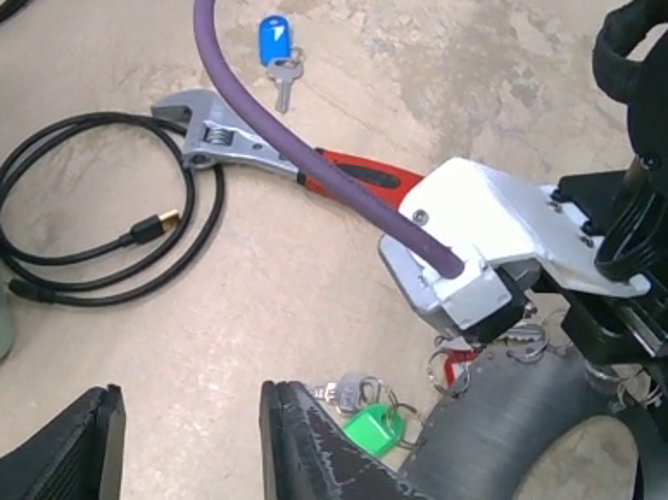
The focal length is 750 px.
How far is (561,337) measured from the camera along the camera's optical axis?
0.395 meters

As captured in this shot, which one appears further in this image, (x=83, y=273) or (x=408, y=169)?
(x=408, y=169)

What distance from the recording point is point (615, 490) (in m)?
0.349

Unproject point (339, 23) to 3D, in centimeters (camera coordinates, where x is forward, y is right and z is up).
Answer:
(56.3, 0.2, 16.8)

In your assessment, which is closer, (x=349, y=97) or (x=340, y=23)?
(x=349, y=97)

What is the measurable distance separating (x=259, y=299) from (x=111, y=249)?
9.9 centimetres

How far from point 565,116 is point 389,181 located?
0.127m

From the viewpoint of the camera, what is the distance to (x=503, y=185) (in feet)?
0.860

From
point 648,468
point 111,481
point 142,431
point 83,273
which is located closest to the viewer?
point 111,481

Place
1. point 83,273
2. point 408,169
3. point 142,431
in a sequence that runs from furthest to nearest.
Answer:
point 408,169 > point 83,273 > point 142,431

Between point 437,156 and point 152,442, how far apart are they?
24.4 centimetres

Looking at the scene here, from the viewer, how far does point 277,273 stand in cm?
43.1

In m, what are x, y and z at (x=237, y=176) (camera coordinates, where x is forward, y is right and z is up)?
(0.477, -0.063, 0.047)

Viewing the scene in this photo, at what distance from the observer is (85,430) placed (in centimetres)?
10.9

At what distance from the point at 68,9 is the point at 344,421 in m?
0.436

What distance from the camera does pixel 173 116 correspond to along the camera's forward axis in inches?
19.80

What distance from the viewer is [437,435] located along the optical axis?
36.6cm

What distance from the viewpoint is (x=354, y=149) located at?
1.588 ft

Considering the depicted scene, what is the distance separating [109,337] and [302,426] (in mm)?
321

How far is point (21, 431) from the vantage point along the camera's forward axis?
1.245 feet

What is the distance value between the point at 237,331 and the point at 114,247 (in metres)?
0.098

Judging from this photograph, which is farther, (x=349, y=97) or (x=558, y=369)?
(x=349, y=97)

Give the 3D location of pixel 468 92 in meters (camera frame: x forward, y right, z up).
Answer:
(0.507, 0.086, 0.103)
